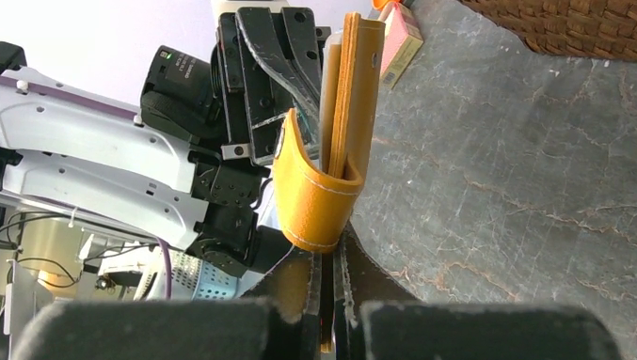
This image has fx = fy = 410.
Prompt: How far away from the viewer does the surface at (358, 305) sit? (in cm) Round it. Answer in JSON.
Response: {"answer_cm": 7}

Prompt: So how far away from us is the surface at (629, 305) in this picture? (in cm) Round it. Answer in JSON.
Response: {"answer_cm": 16}

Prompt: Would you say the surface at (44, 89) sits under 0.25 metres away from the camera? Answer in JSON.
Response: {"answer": false}

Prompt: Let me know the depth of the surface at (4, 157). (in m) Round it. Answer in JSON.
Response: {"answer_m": 0.39}

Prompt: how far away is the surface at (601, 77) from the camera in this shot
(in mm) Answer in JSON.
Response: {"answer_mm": 207}

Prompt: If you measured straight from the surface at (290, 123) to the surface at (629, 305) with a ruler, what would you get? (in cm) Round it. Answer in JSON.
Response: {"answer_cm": 16}

